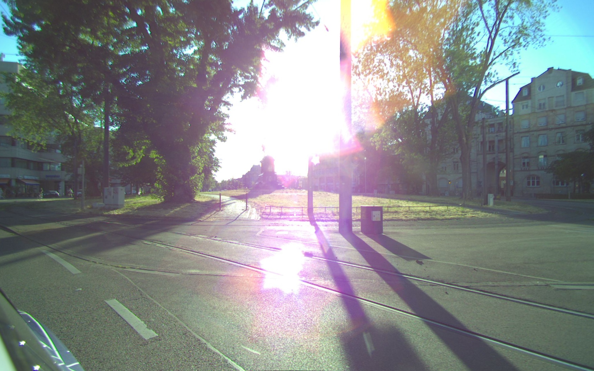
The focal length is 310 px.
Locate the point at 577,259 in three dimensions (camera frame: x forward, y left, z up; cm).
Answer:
(616, -569, -145)

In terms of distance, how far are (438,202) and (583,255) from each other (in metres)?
21.8

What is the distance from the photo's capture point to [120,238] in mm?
9431

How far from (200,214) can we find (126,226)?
4.16 metres

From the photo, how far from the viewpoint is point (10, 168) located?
58731 millimetres

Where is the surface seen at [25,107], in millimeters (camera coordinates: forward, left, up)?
(41048, 35541, 9933)

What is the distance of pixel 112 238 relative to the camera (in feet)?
31.6

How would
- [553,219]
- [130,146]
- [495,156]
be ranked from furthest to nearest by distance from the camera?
[495,156] > [130,146] > [553,219]

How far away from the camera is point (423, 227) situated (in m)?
12.6

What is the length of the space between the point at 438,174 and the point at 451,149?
5656 mm

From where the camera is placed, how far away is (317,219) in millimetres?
15240

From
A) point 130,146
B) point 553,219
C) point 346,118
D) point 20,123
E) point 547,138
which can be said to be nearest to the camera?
point 346,118

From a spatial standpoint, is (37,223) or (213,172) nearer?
(37,223)

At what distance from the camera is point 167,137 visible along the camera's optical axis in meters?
19.3

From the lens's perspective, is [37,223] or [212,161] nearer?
[37,223]

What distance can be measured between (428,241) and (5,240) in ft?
40.6

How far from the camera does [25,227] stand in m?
12.4

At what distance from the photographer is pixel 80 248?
7781 mm

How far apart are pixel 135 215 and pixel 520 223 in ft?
61.5

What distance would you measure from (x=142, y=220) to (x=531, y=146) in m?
75.9

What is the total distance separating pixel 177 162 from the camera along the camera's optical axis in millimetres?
19970

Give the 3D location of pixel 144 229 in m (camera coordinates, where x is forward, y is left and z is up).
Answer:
(11.61, 5.55, -1.66)

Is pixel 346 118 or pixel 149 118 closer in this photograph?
pixel 346 118
